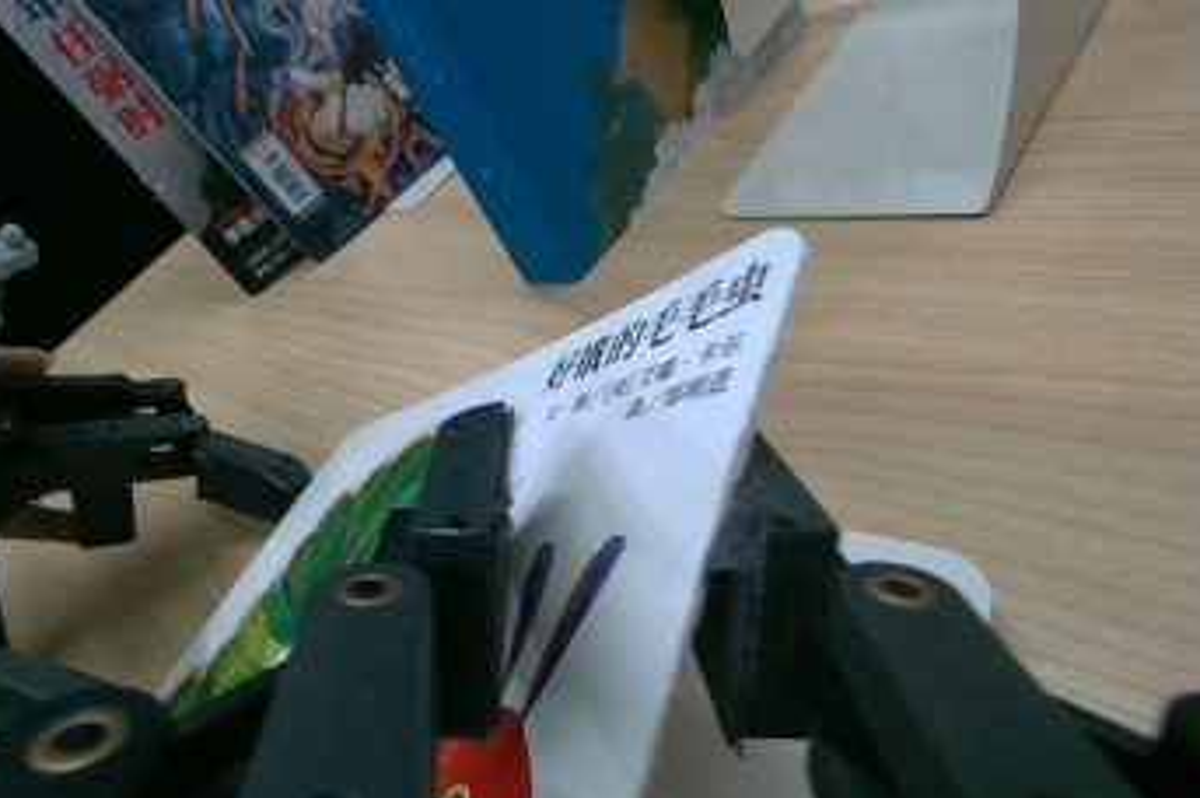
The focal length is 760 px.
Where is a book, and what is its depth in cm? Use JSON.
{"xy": [103, 78], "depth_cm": 35.9}
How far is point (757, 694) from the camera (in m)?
0.078
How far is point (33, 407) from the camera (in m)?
0.241
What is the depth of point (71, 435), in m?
0.229
